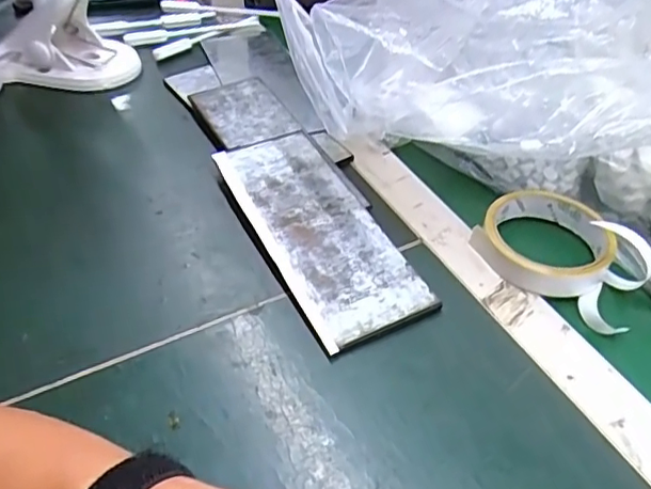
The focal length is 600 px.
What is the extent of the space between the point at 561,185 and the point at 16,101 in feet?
1.644

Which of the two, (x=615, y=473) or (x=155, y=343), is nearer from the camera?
(x=615, y=473)

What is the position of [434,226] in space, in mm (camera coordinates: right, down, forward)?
(83, -13, 458)

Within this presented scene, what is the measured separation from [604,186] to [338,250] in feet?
0.684

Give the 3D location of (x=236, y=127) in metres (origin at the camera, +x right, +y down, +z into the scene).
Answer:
(-0.078, -0.103, 0.528)

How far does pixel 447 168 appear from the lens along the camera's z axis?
515mm

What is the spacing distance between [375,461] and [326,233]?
16.8 centimetres

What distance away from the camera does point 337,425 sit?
0.340 m

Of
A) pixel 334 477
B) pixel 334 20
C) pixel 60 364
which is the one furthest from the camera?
pixel 334 20

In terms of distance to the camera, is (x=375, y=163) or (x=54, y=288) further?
(x=375, y=163)

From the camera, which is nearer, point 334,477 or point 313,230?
point 334,477

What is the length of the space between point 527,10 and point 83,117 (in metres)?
0.407

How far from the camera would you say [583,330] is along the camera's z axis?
394mm

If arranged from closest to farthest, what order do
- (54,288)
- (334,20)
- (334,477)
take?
(334,477), (54,288), (334,20)

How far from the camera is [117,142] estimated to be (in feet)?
1.783

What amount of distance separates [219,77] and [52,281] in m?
0.273

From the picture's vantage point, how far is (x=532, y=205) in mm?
464

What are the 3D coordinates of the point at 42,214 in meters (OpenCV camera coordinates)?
(-0.226, -0.024, 0.479)

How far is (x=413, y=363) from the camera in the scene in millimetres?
368

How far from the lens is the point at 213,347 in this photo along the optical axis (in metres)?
0.375

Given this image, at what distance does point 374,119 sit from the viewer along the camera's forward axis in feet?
1.367

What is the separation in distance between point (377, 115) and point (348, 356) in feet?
0.536

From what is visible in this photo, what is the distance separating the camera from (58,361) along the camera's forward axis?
363 mm
